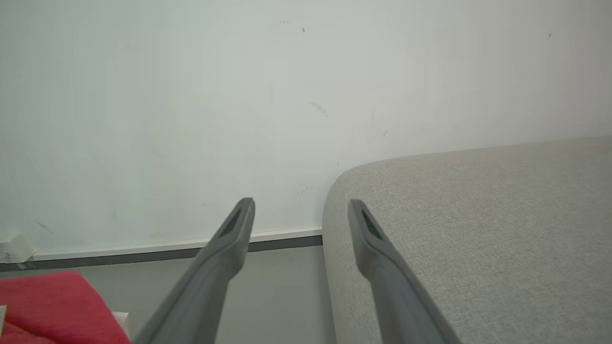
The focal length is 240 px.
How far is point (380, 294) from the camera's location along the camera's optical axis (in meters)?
0.068

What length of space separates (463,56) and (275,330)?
766mm

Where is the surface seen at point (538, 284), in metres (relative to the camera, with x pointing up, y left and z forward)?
(-0.097, -0.203, 0.189)

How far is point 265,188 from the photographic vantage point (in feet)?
2.180

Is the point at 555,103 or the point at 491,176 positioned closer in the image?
the point at 491,176

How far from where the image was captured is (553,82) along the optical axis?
56.9cm

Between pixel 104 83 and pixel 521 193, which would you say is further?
pixel 104 83

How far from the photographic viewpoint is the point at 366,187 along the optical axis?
0.400m

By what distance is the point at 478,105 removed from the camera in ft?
1.937

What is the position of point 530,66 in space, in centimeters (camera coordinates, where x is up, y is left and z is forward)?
(25.2, -53.3, 55.3)

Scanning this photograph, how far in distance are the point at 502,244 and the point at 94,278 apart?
3.446 ft

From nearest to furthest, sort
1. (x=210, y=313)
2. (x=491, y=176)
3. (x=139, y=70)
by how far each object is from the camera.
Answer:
(x=210, y=313) < (x=491, y=176) < (x=139, y=70)

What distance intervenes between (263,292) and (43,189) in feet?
2.324

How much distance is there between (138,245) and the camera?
0.733 meters

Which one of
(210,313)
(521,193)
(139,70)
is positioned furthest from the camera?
(139,70)

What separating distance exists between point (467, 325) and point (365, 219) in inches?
6.99

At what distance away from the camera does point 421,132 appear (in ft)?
2.019

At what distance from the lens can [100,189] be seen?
0.644 m

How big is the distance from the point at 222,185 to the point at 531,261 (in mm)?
638

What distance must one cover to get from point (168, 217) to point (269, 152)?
380 mm

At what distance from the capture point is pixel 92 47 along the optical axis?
0.499m

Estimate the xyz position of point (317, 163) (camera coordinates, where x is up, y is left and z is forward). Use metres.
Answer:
(0.024, -0.029, 0.639)

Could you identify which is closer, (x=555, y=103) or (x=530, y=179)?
(x=530, y=179)
